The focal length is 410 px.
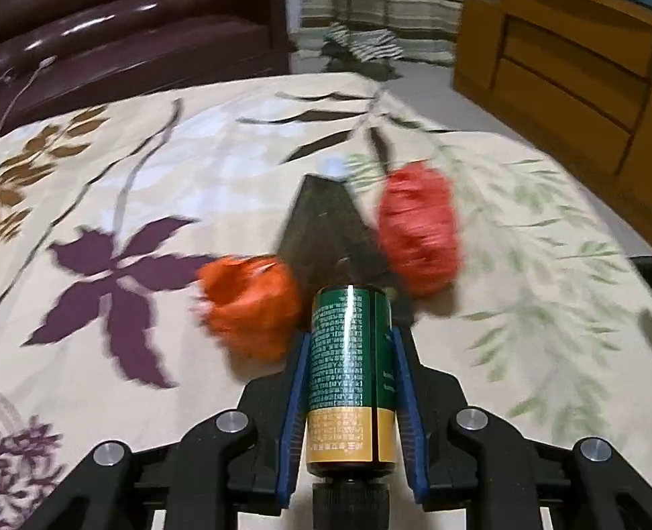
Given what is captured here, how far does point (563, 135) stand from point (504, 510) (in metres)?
1.565

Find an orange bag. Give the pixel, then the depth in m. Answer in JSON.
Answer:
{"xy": [247, 307], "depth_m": 0.161}

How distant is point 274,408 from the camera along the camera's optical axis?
0.087 meters

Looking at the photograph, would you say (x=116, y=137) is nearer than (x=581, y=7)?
Yes

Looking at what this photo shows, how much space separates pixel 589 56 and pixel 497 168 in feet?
3.908

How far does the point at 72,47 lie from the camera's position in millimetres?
1428

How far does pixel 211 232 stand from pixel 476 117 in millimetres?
1667

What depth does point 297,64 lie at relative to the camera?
2082 millimetres

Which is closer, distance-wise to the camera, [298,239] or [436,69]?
[298,239]

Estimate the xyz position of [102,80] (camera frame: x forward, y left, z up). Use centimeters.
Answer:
(127.0, 85.1, 67.2)

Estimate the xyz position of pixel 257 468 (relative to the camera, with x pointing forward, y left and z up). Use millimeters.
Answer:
(70, 13, -38)

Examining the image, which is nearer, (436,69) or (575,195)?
(575,195)

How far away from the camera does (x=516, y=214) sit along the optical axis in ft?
0.831

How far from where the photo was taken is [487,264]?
0.225m

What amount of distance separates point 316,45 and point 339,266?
2293 mm

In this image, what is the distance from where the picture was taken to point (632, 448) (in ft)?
0.451

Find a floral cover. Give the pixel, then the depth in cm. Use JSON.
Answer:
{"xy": [76, 260], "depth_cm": 22.9}

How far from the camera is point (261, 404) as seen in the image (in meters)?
0.089

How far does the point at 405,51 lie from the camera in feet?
6.615
